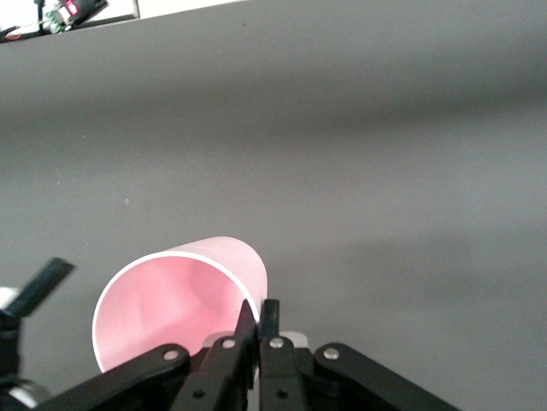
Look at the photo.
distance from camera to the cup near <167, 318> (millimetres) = 188
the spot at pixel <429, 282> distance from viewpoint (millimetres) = 432
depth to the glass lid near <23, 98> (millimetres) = not in this picture
